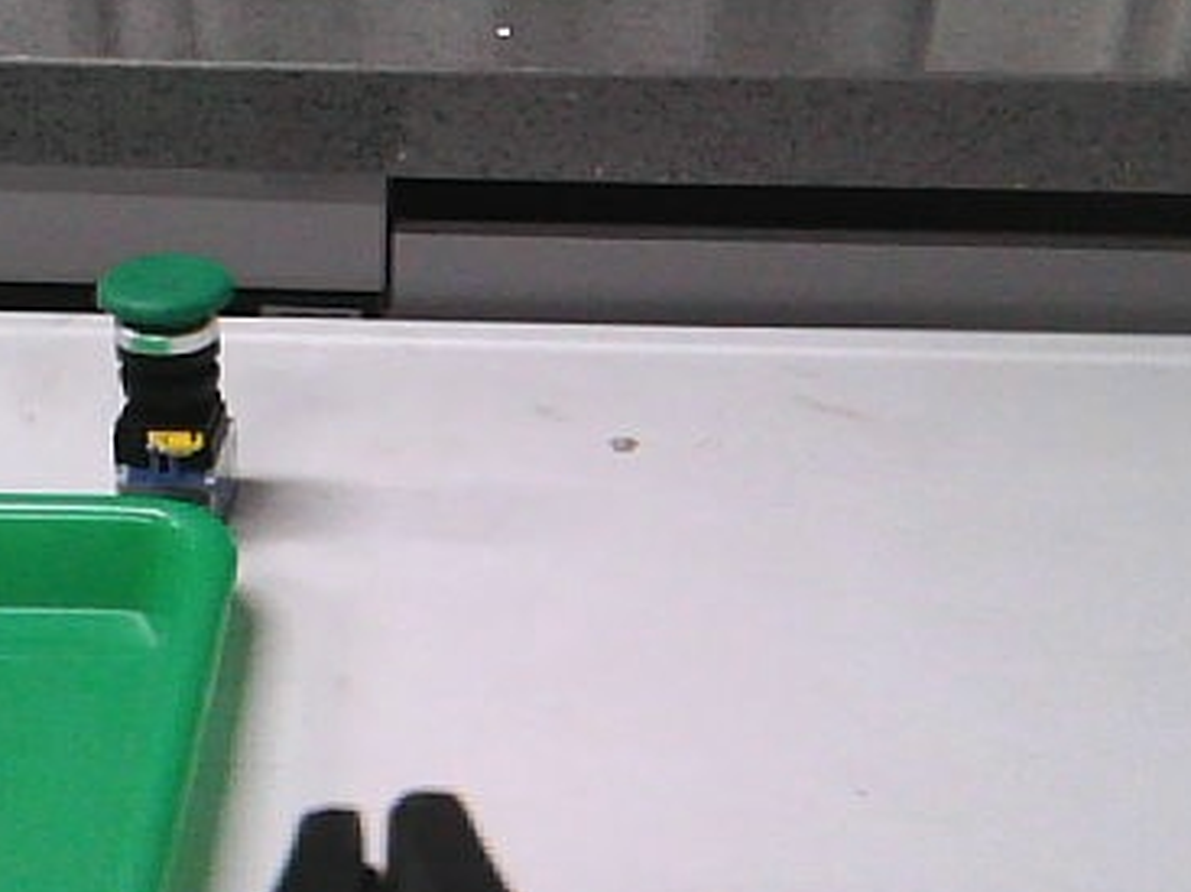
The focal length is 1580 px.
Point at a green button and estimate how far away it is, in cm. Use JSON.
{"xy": [154, 290], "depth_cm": 43.9}
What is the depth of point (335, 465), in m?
0.51
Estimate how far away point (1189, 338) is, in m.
0.58
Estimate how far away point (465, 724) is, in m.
0.40
